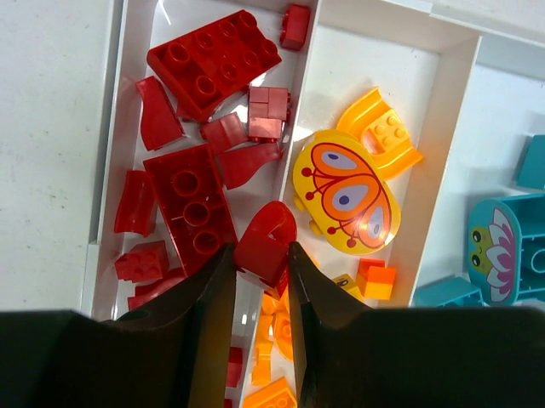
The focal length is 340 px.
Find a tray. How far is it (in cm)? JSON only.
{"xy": [383, 17], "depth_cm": 17.5}
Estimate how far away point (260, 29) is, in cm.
17.4
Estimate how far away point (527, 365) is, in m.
0.030
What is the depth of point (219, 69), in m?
0.150
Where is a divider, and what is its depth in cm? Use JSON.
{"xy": [288, 139], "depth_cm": 17.2}
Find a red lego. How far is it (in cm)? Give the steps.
Position in the image: (192, 200)
Opposite edges: (164, 219), (225, 197)
Size in pixels = sqrt((225 - 164)**2 + (219 - 197)**2) = 65 px
True size ~ 3.2 cm
Distance = focal length * true size / size in pixels = 340 * 3.2 / 65 = 16.7 cm
